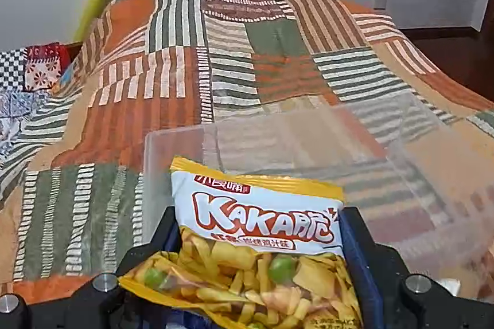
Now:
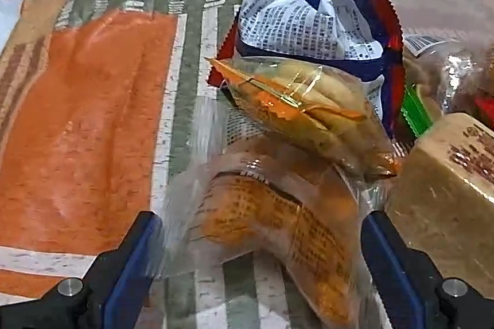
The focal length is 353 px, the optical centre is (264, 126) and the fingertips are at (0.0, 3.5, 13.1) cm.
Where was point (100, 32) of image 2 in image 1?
[49, 296]
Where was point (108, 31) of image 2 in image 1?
[55, 295]
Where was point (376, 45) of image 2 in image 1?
out of view
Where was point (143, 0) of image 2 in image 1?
[80, 263]
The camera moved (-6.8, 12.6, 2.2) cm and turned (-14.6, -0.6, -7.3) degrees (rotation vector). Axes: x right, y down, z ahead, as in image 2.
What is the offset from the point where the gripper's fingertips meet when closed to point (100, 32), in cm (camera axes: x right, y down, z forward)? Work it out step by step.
In image 1: (49, 296)
Lens distortion: too large to triangulate
Depth by eye ≈ 23.5 cm
Right of the camera ≈ -12.1 cm
Down from the camera ≈ -6.9 cm
Offset = (right, down, depth) − fingertips = (-12.1, -6.9, 23.5) − (0.0, 3.5, 13.1) = (-12.1, -10.4, 10.4) cm
Between the fingers? no
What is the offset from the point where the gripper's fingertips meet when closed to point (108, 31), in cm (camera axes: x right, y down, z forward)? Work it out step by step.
In image 1: (55, 295)
Lens distortion: too large to triangulate
Depth by eye ≈ 23.5 cm
Right of the camera ≈ -11.5 cm
Down from the camera ≈ -7.0 cm
Offset = (right, down, depth) − fingertips = (-11.5, -7.0, 23.5) − (0.0, 3.5, 13.1) = (-11.5, -10.5, 10.4) cm
Between the fingers? no
